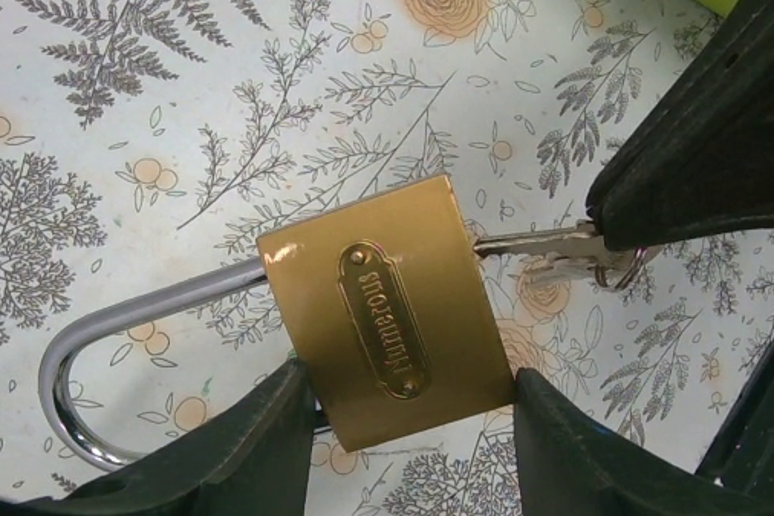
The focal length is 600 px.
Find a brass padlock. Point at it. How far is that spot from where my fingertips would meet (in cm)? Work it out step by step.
Where the fingertips would meet: at (415, 378), depth ≈ 14.9 cm
Brass padlock: at (373, 277), depth ≈ 13.2 cm
Forward = object depth - fingertip depth = 13.2 - 14.9 = -1.7 cm
Right of the fingertips ≈ -0.9 cm
Down from the fingertips ≈ -2.4 cm
Total distance = sqrt(forward^2 + right^2 + down^2) = sqrt((-1.7)^2 + (-0.9)^2 + (-2.4)^2) = 3.1 cm
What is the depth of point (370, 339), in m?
0.135
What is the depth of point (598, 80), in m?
0.291
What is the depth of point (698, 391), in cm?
28.8
